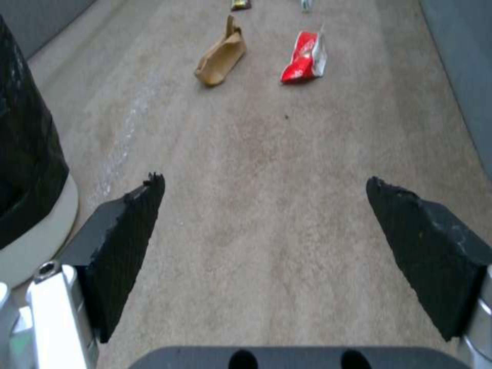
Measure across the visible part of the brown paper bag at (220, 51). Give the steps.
Real size ≈ 7.1 cm
Edges: (212, 46), (236, 61)
Size in the image = √((236 − 212)² + (61 − 46)²) = 28 px
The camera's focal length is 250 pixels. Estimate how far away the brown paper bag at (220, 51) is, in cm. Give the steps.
Distance = focal length × real size ÷ size in the image = 250 × 7.1 ÷ 28 = 63.4 cm
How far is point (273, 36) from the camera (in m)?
0.756
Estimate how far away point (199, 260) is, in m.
0.407
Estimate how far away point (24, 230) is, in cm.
38.2
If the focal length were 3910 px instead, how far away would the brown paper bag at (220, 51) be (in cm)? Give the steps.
Distance = focal length × real size ÷ size in the image = 3910 × 7.1 ÷ 28 = 991.5 cm
